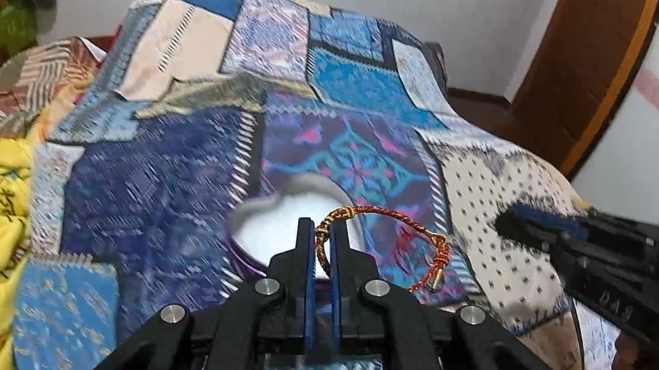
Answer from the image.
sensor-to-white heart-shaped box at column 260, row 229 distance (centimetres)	21
